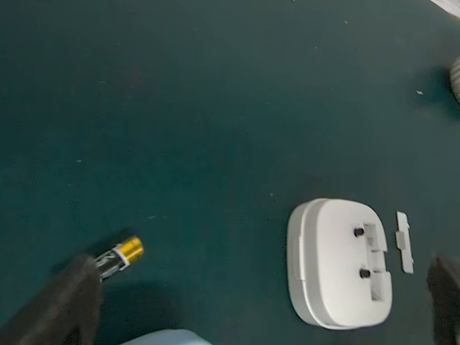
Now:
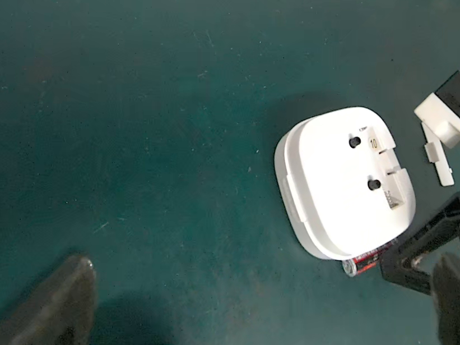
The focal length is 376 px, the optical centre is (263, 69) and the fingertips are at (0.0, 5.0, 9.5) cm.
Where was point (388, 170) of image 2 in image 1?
[376, 269]
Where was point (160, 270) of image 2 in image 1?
[184, 269]
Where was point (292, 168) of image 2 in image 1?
[305, 232]
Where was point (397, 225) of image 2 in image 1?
[374, 316]
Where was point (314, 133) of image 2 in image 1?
[330, 212]
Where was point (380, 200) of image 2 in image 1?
[366, 289]
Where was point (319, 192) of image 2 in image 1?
[323, 262]
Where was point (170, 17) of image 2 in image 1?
[228, 64]
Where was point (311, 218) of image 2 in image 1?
[310, 280]
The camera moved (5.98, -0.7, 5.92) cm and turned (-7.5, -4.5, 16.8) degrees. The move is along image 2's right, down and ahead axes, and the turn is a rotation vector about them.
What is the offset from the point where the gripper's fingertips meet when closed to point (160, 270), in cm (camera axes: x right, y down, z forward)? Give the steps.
Match in image 1: (184, 269)
Lens distortion: small
With the camera's turn undone = (184, 269) rotated by (7.5, 4.5, -16.8) degrees = (268, 218)
Shift in x = 268 - 160 = 108 px
Pixels from centre = 268 - 263 = 5 px
Depth = (focal length × move right - pixels from centre × move ahead) / shift = (376 × 5.98 - 5 × 5.92) / 108 = (2248.48 - 29.6) / 108 = 2218.88 / 108 = 20.5 cm
Right of the camera ≈ -5.7 cm
Down from the camera ≈ 10.2 cm
Offset = (right, down, depth) - fingertips = (-5.7, 10.2, 20.5) - (0.0, 5.0, 9.5) = (-5.7, 5.2, 11.0) cm
Between the fingers? no
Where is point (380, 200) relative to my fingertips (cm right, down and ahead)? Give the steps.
Match in image 1: (366, 289)
Lens distortion: small, but non-square pixels can throw off triangulation
Estimated depth ≈ 25.5 cm
Right of the camera ≈ 7.9 cm
Down from the camera ≈ 8.3 cm
Offset = (right, down, depth) - fingertips = (7.9, 8.3, 25.5) - (0.0, 5.0, 9.5) = (7.9, 3.3, 16.0) cm
Between the fingers? no
